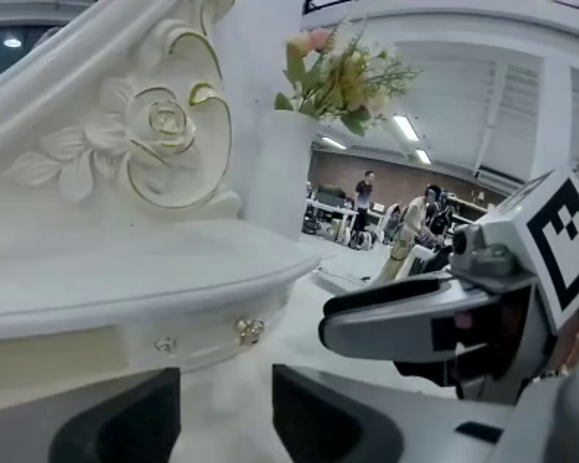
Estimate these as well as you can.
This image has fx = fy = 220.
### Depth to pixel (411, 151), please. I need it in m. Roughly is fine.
4.4 m

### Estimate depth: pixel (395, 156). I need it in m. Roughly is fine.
4.6 m

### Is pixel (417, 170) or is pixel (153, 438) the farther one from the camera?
Pixel (417, 170)

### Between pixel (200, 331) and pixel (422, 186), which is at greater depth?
Pixel (422, 186)

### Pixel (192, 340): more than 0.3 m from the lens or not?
No

